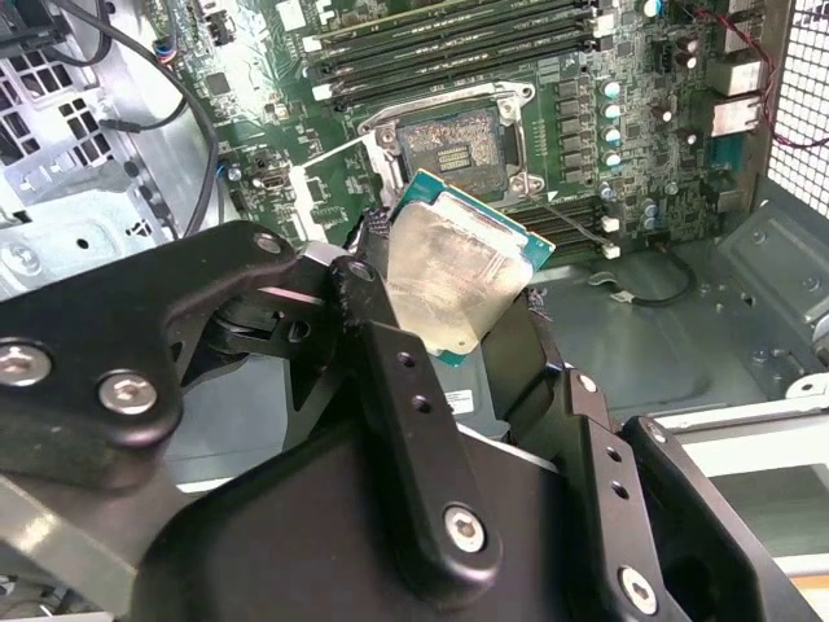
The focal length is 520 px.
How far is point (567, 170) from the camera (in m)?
0.31
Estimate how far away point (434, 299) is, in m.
0.15
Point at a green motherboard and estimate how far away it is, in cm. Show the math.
Location: (600, 110)
Edge pixels: (218, 130), (749, 130)
Span in the image = 749 - 218 = 531 px
True span ≈ 29.5 cm
Depth = focal length × true span / span in the image = 520 × 29.5 / 531 = 28.9 cm
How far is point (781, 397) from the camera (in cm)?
22.1
